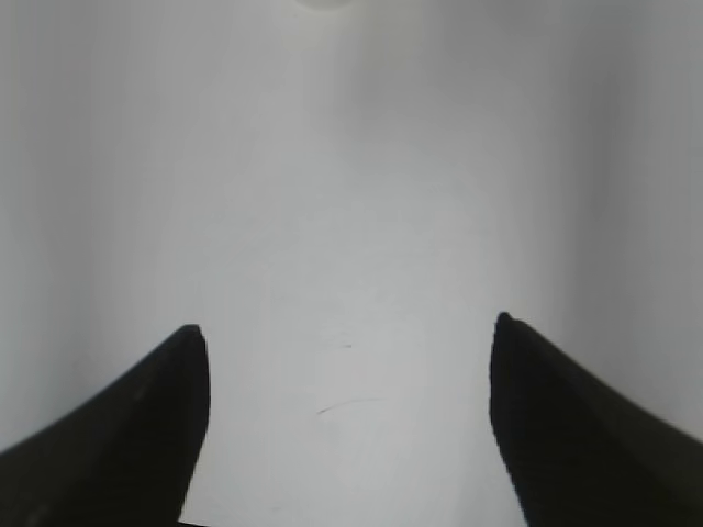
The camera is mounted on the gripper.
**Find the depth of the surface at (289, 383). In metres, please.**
0.357 m

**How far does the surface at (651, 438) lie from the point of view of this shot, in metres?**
0.074 m

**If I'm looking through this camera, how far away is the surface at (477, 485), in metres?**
0.351 m

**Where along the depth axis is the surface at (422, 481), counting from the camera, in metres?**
0.356 m

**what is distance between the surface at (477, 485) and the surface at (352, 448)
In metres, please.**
0.084 m

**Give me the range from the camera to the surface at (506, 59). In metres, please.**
0.307 m

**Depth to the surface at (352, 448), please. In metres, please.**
0.359 m

